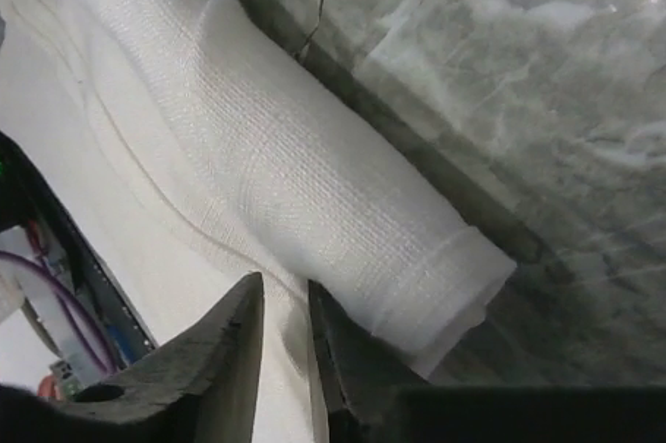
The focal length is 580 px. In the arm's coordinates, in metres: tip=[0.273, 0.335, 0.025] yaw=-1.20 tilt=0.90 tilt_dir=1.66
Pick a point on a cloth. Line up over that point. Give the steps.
Cloth: pixel (204, 163)
Going straight down, the gripper lands at: (285, 288)
Gap right in the image ≈ -0.018 m
Gap up in the image ≈ 0.034 m
Image right, in the arm's axes = (cos(yaw), sin(yaw)) = (cos(-1.20), sin(-1.20)) = (0.362, -0.932)
Image up, in the arm's axes = (-sin(yaw), cos(yaw)) = (0.932, 0.362)
Move = gap right · image right + gap up · image up = -0.018 · (0.362, -0.932) + 0.034 · (0.932, 0.362) = (0.025, 0.029) m
Target = tip + move = (0.273, 0.335) + (0.025, 0.029) = (0.298, 0.364) m
Length of the move = √(0.025² + 0.029²) = 0.038 m
Lined up before moving (within 0.02 m)? 0.038 ≥ 0.02, so no
